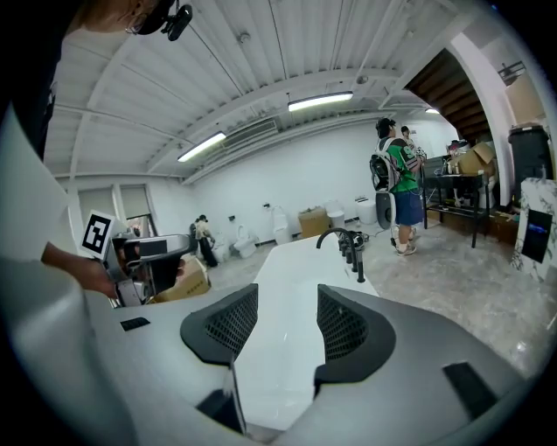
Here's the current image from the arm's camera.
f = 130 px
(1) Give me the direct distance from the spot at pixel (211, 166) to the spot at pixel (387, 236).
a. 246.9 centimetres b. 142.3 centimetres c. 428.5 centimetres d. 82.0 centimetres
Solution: c
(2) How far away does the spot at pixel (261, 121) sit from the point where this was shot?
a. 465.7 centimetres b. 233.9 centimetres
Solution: b
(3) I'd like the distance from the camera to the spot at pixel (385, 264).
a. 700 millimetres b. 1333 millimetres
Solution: b
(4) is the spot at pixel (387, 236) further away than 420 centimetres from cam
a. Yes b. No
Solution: b
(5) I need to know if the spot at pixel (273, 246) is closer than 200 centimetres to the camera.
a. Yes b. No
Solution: b
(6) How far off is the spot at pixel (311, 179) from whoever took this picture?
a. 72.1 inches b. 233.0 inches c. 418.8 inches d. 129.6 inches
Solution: d
